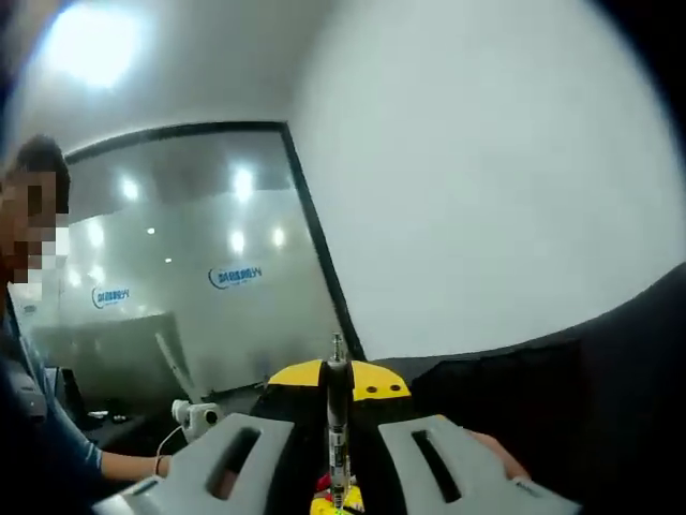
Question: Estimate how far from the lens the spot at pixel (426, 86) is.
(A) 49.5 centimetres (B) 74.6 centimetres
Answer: A

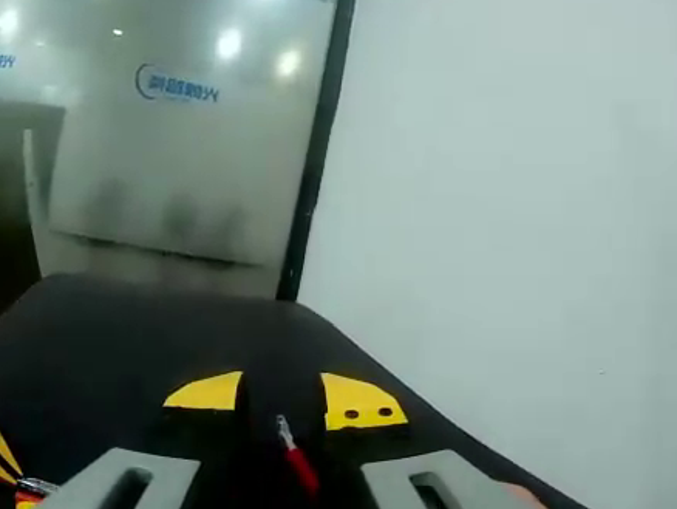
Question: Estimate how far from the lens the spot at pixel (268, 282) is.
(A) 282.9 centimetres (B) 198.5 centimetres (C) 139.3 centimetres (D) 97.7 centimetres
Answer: D

